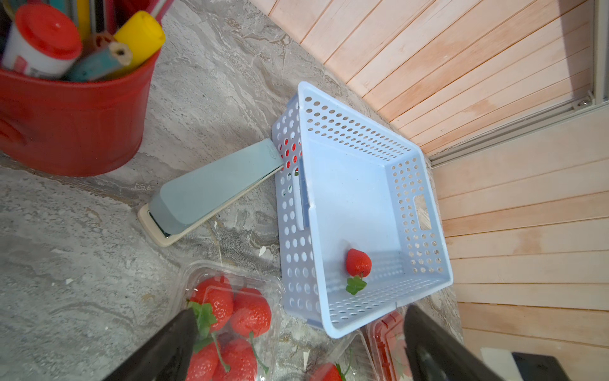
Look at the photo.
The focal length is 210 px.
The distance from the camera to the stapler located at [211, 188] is 17.1 cm.
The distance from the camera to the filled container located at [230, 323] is 18.1 cm.
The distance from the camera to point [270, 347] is 22.9 cm.
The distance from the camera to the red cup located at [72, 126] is 11.4 cm.
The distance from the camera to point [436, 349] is 7.2 cm.
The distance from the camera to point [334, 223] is 34.0 cm.
